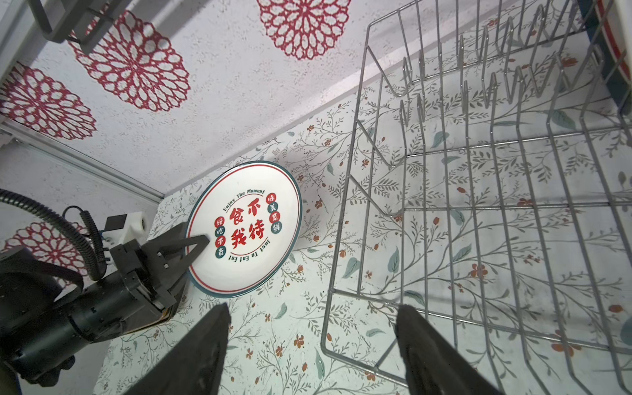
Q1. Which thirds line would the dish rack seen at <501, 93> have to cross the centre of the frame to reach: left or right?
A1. Left.

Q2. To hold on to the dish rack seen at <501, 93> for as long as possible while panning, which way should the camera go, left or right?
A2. Right.

